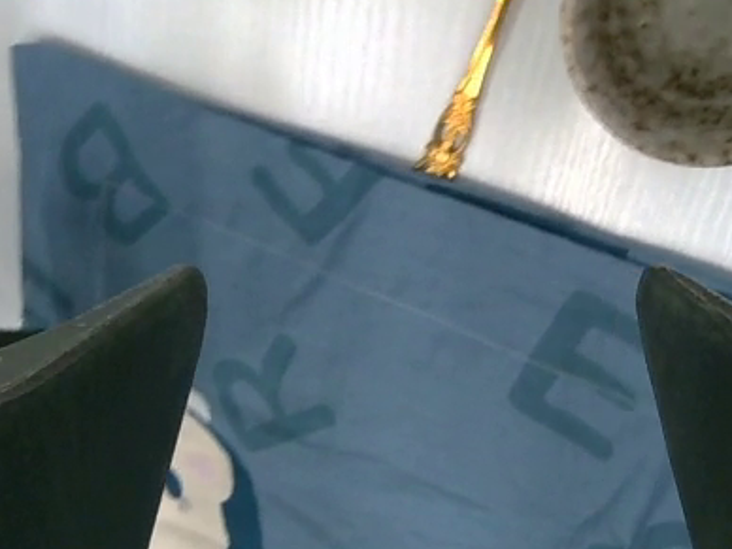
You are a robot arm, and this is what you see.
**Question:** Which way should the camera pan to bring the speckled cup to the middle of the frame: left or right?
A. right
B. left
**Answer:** A

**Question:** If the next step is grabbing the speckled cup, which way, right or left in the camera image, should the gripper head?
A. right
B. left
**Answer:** A

